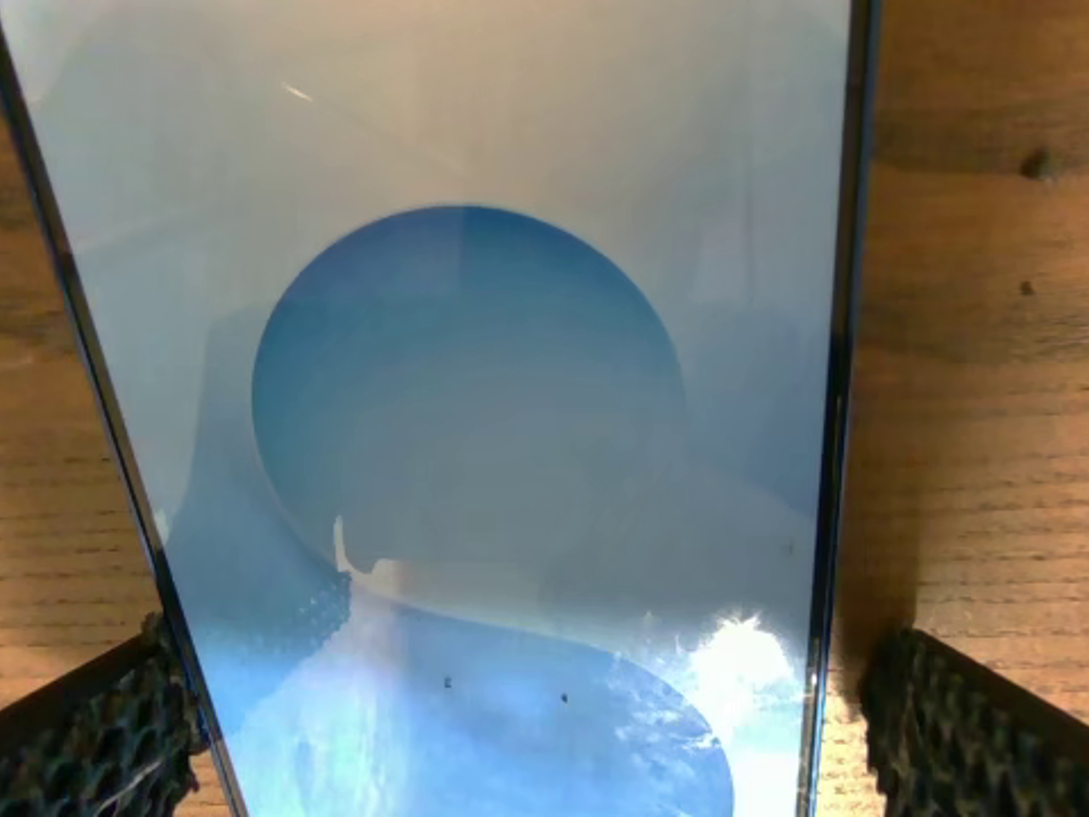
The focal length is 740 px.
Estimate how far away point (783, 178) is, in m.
0.07
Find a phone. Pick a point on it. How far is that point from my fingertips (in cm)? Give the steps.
Where the fingertips would meet: at (534, 670), depth ≈ 9.5 cm
Phone: at (452, 228), depth ≈ 7.2 cm
Forward = object depth - fingertip depth = 7.2 - 9.5 = -2.3 cm
Right of the fingertips ≈ -0.8 cm
Down from the fingertips ≈ -5.1 cm
Total distance = √(forward² + right² + down²) = √((-2.3)² + (-0.8)² + (-5.1)²) = 5.7 cm
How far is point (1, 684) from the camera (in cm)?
9.8
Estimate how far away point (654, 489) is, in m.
0.08
